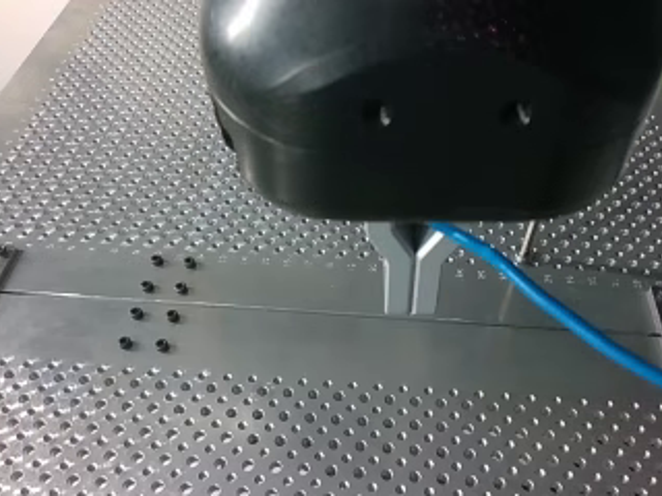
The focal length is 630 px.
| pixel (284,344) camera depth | 21 in |
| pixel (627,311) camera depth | 21 in |
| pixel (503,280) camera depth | 22 in |
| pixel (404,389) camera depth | 19 in |
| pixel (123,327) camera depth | 21 in |
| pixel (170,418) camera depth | 19 in |
